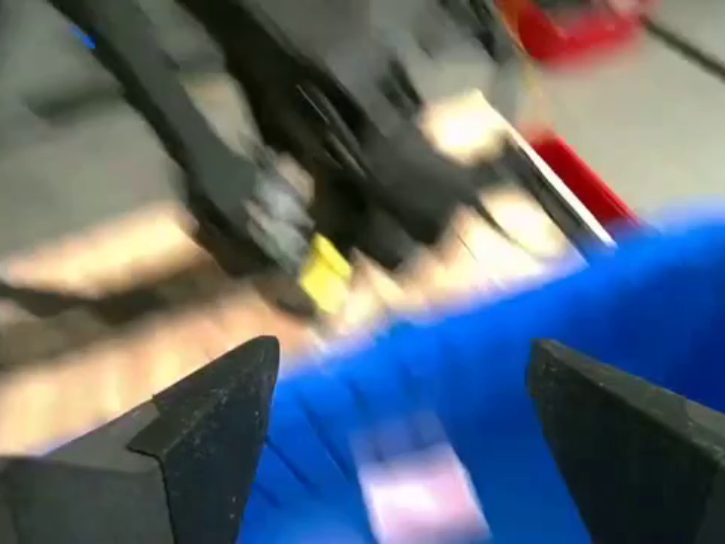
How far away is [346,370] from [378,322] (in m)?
0.23

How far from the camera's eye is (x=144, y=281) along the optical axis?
60.5cm

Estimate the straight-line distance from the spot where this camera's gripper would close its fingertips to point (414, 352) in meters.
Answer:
0.21

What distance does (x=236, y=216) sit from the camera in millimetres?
484

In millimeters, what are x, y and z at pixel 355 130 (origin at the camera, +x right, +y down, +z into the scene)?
(-4, -87, 299)

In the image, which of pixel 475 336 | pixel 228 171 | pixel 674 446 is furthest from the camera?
pixel 228 171

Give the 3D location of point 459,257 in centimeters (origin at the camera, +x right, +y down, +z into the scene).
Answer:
(11.5, -1.7, 57.5)

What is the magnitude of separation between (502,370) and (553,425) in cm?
28.2

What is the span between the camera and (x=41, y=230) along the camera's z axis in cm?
188.3

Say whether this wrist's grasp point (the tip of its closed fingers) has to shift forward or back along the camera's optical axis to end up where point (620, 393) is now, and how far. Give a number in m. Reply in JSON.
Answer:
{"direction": "back", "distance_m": 0.033}

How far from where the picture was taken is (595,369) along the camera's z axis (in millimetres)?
87

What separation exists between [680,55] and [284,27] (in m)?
2.28

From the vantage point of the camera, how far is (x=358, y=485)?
0.44 metres

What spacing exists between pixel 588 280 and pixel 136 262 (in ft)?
1.85

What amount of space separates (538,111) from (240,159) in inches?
66.84

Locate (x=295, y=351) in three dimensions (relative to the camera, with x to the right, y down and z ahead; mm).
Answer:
(-73, 87, 531)

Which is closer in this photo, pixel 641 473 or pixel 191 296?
pixel 641 473

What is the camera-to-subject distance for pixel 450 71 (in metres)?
2.12

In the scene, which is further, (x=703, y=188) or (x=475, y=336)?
(x=703, y=188)

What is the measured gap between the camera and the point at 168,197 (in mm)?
1891

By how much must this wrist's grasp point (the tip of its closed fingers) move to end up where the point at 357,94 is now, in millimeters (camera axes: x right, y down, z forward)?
(-13, -122, 175)

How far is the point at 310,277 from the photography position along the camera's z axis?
41.0 centimetres

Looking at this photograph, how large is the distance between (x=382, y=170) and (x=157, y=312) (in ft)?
1.25

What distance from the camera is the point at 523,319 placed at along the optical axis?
318 mm

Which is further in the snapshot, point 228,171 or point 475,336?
point 228,171

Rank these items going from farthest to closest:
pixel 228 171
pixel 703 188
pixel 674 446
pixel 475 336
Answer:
pixel 703 188, pixel 228 171, pixel 475 336, pixel 674 446

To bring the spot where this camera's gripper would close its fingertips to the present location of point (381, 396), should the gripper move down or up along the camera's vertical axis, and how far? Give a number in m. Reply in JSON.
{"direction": "down", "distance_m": 0.069}
